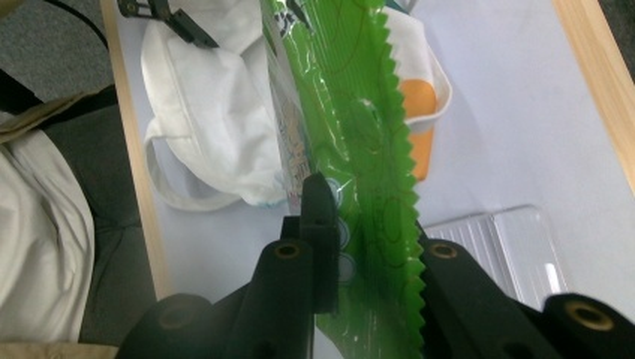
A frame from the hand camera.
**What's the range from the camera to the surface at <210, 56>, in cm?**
30.7 cm

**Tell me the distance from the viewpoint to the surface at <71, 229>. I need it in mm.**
414 mm

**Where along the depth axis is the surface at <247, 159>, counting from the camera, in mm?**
315 mm

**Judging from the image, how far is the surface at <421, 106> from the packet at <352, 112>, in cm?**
26.2 cm

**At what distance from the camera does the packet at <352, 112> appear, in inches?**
3.3 in

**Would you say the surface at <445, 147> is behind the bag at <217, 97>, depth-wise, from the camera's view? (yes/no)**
Yes

